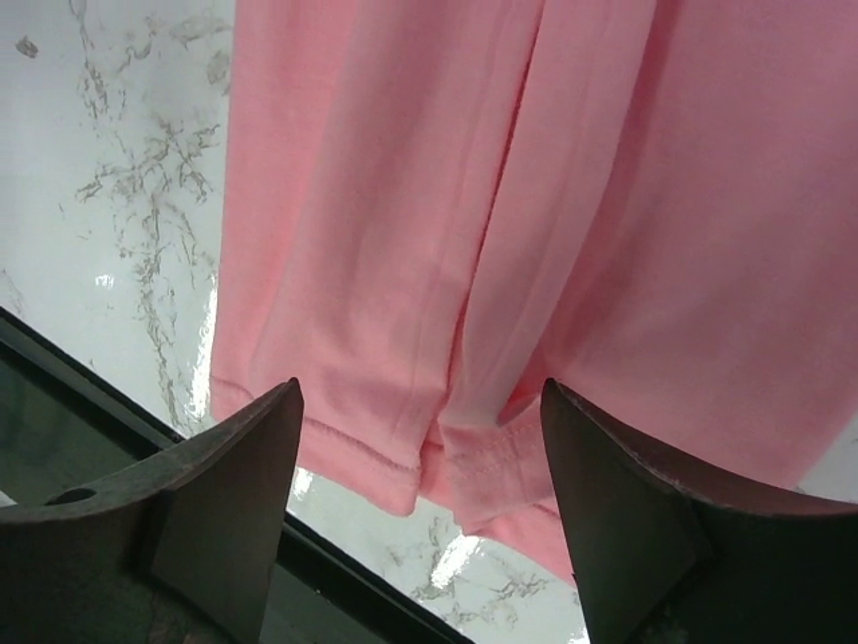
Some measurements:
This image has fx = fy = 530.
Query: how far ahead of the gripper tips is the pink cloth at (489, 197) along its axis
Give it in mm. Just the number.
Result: 41
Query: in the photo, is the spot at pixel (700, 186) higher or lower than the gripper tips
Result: Higher
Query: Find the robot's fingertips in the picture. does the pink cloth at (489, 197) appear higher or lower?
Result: Higher
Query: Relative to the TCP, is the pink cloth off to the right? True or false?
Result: True
